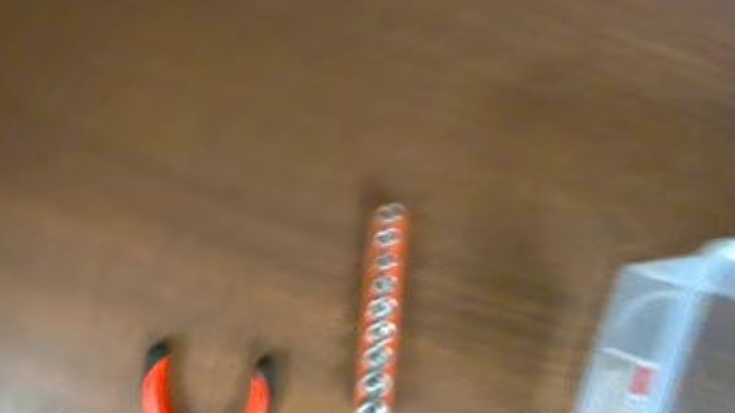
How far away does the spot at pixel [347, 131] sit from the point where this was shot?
about 34.5 centimeters
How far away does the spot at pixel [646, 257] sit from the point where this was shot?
about 34.1 centimeters
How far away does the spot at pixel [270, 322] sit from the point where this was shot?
about 33.5 centimeters
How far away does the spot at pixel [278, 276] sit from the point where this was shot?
about 33.7 centimeters
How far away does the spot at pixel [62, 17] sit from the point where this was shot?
about 34.9 centimeters
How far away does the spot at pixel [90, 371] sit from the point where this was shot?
about 33.1 centimeters
